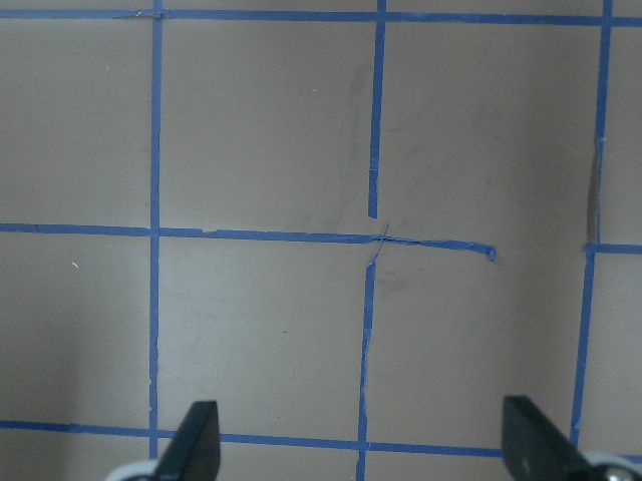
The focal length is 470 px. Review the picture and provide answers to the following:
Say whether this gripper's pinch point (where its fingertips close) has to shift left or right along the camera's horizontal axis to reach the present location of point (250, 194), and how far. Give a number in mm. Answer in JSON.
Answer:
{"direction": "left", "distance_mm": 92}

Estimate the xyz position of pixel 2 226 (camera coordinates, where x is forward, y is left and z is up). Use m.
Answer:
(0.533, 0.368, 0.018)

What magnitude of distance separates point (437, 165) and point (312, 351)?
0.25 metres

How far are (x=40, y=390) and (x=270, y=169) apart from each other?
1.239 ft

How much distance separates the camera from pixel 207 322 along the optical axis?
1.744ft

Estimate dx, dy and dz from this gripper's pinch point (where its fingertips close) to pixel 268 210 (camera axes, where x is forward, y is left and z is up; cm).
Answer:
(35.7, 7.2, 9.2)

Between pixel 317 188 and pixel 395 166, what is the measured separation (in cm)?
8.8

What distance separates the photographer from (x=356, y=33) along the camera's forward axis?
19.53 inches

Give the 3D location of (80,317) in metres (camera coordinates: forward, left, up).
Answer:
(0.538, 0.279, -0.087)

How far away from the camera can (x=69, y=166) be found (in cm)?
52.4

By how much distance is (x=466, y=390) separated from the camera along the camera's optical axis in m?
0.52

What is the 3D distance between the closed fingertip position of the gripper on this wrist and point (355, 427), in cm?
40.5

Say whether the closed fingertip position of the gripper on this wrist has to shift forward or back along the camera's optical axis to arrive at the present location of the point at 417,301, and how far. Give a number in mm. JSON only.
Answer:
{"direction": "forward", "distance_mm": 358}

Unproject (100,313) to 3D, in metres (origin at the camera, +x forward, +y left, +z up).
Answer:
(0.537, 0.255, -0.082)

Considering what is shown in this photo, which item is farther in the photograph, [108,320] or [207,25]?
[108,320]

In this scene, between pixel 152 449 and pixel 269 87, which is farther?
pixel 152 449

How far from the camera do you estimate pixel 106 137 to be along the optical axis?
0.52m

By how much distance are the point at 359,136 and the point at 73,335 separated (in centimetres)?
39.9

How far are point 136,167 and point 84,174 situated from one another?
0.200 feet

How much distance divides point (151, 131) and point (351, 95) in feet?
0.73

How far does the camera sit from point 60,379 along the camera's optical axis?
0.55 meters

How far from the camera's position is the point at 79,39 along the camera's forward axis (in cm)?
51.1

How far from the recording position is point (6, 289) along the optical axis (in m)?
0.54

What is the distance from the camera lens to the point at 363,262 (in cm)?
51.7

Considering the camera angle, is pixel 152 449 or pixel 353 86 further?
pixel 152 449
